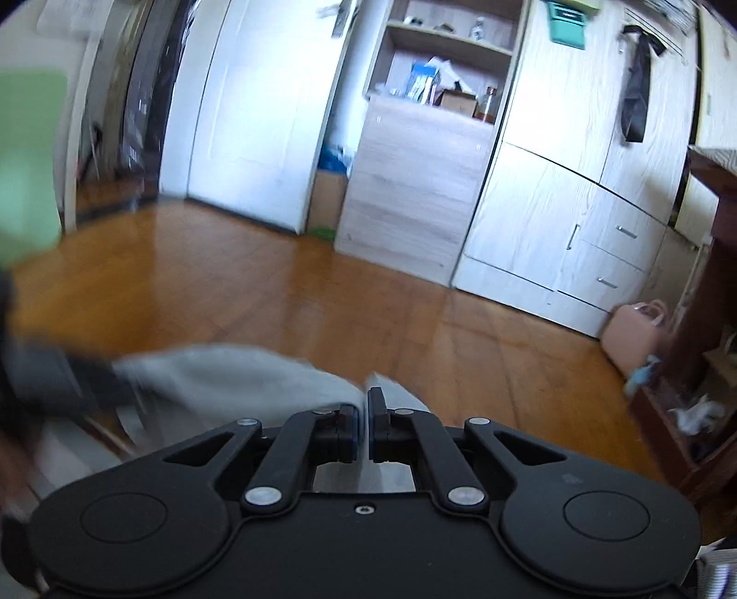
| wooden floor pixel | (286, 295) |
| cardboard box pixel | (330, 194) |
